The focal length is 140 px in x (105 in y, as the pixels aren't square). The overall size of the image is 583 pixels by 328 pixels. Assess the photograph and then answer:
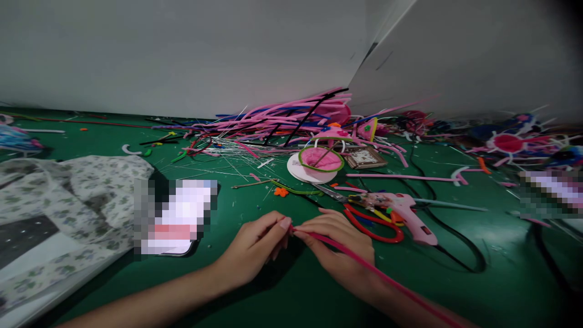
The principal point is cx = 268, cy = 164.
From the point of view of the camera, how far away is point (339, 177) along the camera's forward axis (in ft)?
1.10

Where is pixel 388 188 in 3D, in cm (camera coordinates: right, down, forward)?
(27.4, 7.2, 32.5)

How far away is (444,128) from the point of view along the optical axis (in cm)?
55.4

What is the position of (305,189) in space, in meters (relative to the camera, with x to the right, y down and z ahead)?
(0.078, 0.070, 0.303)

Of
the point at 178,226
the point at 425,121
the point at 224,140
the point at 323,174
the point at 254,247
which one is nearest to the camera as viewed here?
the point at 254,247

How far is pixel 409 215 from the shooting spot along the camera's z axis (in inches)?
9.80

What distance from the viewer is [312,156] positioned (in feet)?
1.14

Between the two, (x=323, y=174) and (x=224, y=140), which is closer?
(x=323, y=174)

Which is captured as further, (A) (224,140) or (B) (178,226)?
(A) (224,140)

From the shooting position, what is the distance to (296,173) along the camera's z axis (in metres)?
0.33

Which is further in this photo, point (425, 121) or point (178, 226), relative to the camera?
point (425, 121)

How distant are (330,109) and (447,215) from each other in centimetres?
43.3

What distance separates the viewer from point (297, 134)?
0.46 meters

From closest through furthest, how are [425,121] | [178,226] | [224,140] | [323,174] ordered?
[178,226], [323,174], [224,140], [425,121]

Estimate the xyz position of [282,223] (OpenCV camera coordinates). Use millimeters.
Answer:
(18, 101, 186)

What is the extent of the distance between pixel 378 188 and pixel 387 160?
15.5 centimetres

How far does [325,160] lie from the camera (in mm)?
334

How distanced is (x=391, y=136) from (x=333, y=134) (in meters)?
0.33

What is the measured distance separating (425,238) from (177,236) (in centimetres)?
39.8

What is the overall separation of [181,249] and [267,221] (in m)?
0.14

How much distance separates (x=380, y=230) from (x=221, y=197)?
0.30 metres

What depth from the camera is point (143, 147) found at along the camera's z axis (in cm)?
37.2

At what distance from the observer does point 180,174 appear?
0.32 meters
